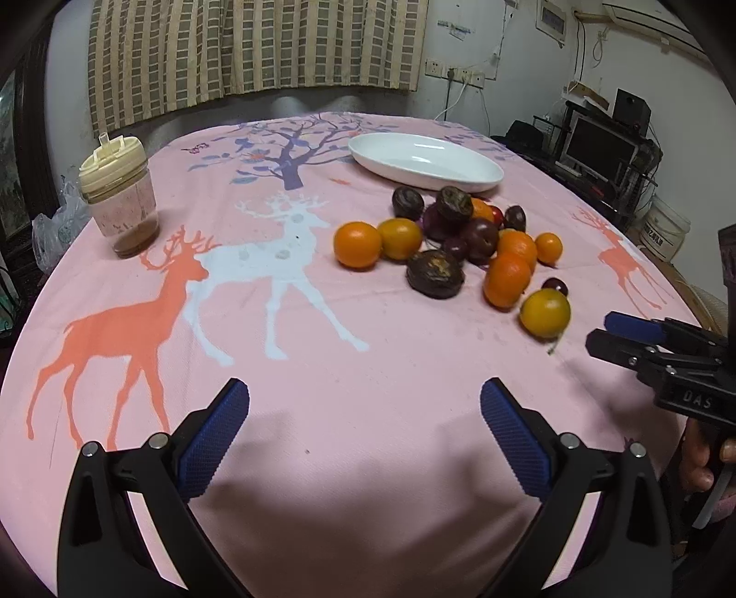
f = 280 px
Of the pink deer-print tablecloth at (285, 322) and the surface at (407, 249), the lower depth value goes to the pink deer-print tablecloth at (285, 322).
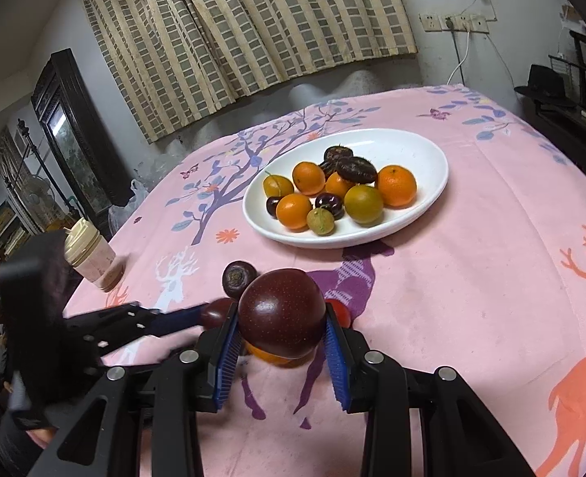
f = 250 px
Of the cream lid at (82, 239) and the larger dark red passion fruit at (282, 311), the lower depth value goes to the larger dark red passion fruit.
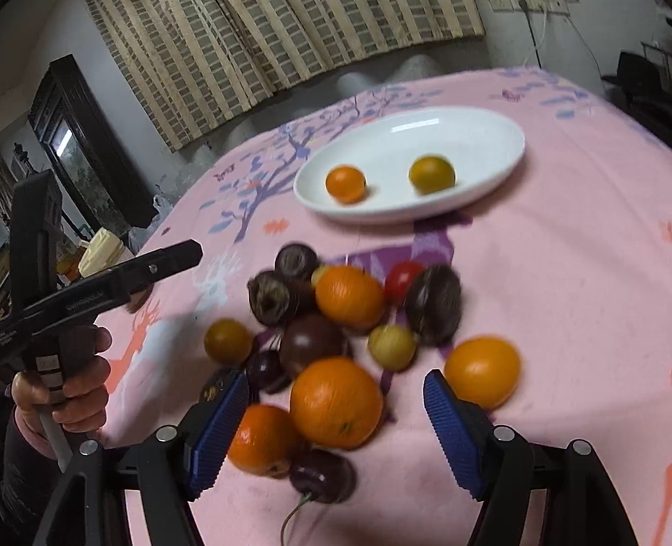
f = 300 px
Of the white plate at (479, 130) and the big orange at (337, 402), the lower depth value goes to the big orange.
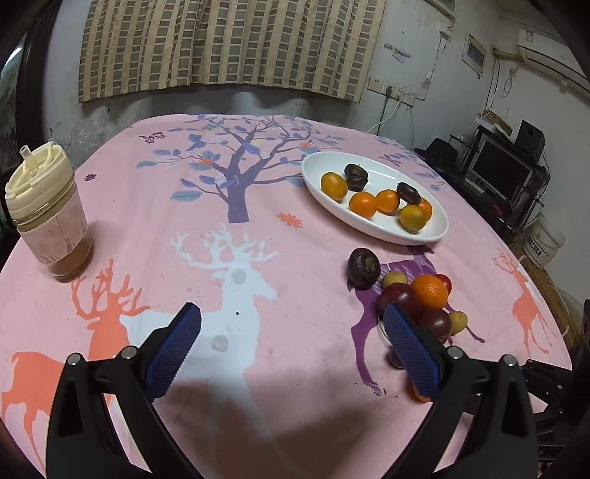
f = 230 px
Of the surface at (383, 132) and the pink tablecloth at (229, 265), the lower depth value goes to the pink tablecloth at (229, 265).
